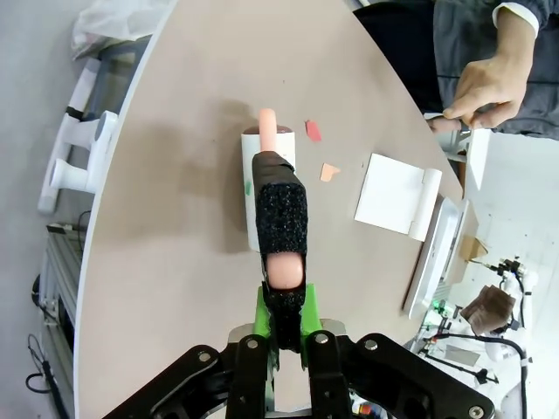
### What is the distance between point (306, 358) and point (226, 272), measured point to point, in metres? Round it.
~0.19 metres

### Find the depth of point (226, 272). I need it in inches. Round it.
~11 inches

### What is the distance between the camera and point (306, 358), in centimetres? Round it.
~11 centimetres

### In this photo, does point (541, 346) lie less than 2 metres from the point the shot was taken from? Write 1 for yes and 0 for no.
0

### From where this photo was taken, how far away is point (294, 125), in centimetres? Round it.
~31 centimetres

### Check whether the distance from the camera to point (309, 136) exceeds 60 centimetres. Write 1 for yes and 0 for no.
0

